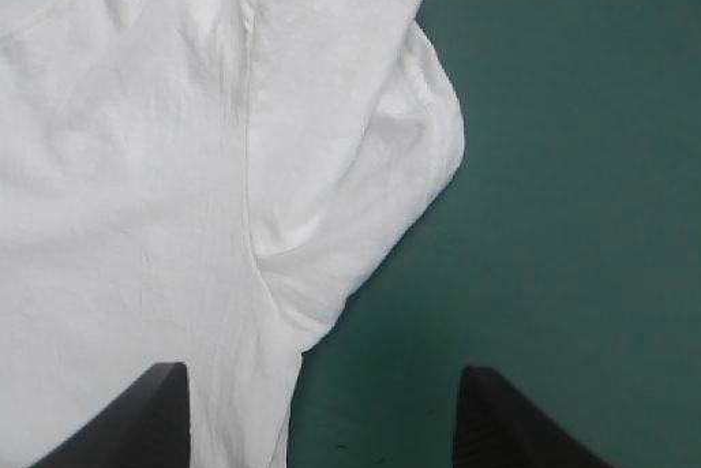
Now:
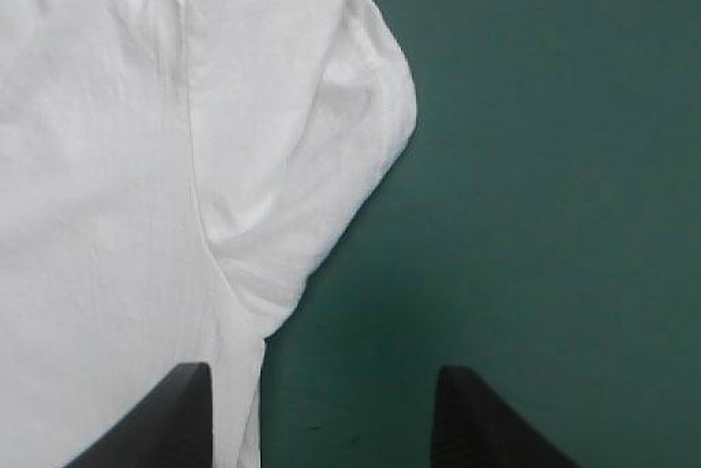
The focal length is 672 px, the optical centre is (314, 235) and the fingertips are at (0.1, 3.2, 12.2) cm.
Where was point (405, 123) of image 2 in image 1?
[452, 158]
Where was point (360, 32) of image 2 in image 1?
[415, 68]
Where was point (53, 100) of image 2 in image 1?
[119, 112]
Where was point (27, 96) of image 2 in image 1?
[95, 106]
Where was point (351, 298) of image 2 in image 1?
[387, 321]
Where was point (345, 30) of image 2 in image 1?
[401, 66]
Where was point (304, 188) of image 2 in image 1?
[351, 212]
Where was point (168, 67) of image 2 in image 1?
[230, 89]
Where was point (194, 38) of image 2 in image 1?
[258, 64]
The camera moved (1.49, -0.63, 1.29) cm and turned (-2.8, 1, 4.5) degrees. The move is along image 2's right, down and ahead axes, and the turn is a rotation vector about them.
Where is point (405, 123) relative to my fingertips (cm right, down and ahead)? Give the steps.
Same point in image 1: (452, 158)
Lens distortion: small
Corrected for the turn = (452, 158) rotated by (2.8, -1, -4.5) degrees = (433, 115)
Parallax in x = 433 - 405 = 28 px
Pixels from centre = 433 - 314 = 119 px
Depth = (focal length × move right - pixels from centre × move ahead) / parallax = (672 × 1.49 - 119 × 1.29) / 28 = (1001.28 - 153.51) / 28 = 847.77 / 28 = 30.3 cm
Right of the camera = (x - centre x) × depth / focal length = (405 - 314) × 30.3 / 672 = 4.1 cm
Down from the camera = (y - centre y) × depth / focal length = (123 - 235) × 30.3 / 672 = -5.0 cm
Offset = (right, down, depth) - fingertips = (4.1, -5.0, 30.3) - (0.1, 3.2, 12.2) = (4.0, -8.2, 18.1) cm
Between the fingers? no
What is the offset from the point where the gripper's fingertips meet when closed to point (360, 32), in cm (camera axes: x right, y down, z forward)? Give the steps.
Same point in image 1: (415, 68)
Lens distortion: small
Corrected for the turn = (415, 68) rotated by (2.8, -1, -4.5) degrees = (390, 26)
Parallax in x = 390 - 360 = 30 px
Pixels from centre = 390 - 314 = 76 px
Depth = (focal length × move right - pixels from centre × move ahead) / parallax = (672 × 1.49 - 76 × 1.29) / 30 = (1001.28 - 98.04) / 30 = 903.24 / 30 = 30.1 cm
Right of the camera = (x - centre x) × depth / focal length = (360 - 314) × 30.1 / 672 = 2.1 cm
Down from the camera = (y - centre y) × depth / focal length = (32 - 235) × 30.1 / 672 = -9.1 cm
Offset = (right, down, depth) - fingertips = (2.1, -9.1, 30.1) - (0.1, 3.2, 12.2) = (2.0, -12.3, 17.9) cm
Between the fingers? no
